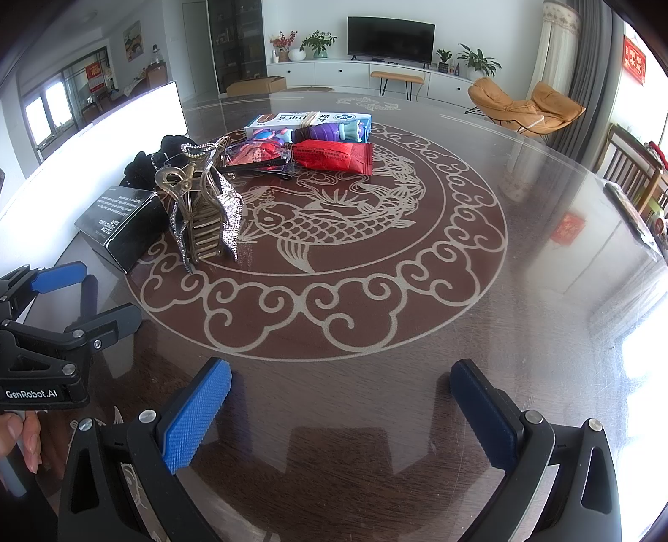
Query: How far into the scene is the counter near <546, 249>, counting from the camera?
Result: About 0.16 metres
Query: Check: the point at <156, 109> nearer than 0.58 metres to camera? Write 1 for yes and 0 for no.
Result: 1
